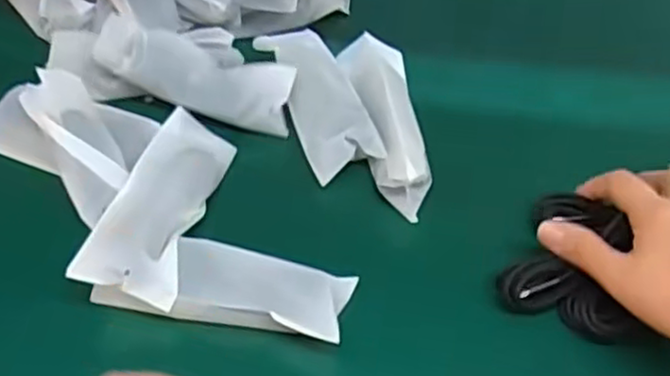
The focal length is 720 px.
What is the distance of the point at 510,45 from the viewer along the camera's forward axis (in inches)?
22.41

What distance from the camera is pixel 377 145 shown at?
1.616 feet

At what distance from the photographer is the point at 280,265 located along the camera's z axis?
1.406 feet

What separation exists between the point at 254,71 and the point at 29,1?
0.762 ft

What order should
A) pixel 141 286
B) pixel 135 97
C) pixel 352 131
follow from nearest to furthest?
pixel 141 286
pixel 352 131
pixel 135 97

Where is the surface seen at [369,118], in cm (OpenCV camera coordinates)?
(2.5, -4.9, 50.3)

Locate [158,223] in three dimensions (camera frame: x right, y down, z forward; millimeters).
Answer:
(-108, 22, 435)

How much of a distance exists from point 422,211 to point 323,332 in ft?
0.54

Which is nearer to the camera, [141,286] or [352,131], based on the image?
[141,286]

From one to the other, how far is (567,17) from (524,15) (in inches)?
1.27

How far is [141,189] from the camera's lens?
44.5 centimetres

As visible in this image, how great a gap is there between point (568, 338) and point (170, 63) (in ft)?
1.07

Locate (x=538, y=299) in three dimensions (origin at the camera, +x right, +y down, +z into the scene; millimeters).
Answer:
(121, 66, 429)

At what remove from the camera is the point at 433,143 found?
0.56 meters

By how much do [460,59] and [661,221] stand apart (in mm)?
227

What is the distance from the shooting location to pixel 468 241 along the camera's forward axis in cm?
52.4

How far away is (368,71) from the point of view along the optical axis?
0.53 metres

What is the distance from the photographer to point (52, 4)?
1.929ft

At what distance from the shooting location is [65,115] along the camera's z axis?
1.570ft

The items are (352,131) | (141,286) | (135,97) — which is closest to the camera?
(141,286)

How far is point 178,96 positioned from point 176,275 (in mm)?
147

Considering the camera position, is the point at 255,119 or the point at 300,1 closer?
the point at 255,119

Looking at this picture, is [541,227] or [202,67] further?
[202,67]
